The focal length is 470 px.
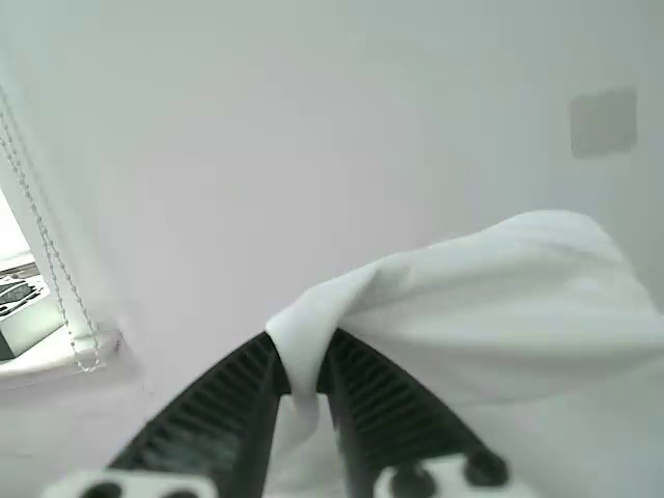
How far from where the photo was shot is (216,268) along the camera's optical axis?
0.543 meters

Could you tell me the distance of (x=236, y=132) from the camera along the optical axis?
500 mm

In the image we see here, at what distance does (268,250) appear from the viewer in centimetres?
53.8

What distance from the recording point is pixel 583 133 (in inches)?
19.88

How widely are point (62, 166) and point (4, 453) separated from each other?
0.406m

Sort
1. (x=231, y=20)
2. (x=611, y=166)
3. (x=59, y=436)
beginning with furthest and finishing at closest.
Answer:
1. (x=59, y=436)
2. (x=611, y=166)
3. (x=231, y=20)

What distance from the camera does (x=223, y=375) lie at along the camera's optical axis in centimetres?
10.5

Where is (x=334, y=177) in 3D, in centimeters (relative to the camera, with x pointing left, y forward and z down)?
(-0.5, 51.4, -7.9)

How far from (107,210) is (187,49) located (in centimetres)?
19.4

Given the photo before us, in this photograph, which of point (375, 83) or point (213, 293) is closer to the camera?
point (375, 83)

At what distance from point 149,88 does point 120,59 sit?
3.9cm

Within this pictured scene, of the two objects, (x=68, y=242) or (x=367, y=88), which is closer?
(x=367, y=88)

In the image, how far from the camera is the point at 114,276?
543mm

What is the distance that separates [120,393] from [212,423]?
22.64 inches

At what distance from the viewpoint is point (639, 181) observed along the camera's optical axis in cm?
51.6

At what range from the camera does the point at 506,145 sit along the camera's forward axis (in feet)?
1.661

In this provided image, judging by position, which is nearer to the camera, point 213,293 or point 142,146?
point 142,146

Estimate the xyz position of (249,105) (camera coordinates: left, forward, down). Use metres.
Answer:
(0.085, 0.493, -0.152)

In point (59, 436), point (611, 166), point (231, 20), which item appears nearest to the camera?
point (231, 20)

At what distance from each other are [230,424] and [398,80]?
45.6 cm

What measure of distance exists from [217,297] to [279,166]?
0.172 m

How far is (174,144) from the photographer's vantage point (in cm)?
50.3

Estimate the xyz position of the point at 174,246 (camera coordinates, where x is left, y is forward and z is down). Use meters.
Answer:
(0.177, 0.534, -0.004)
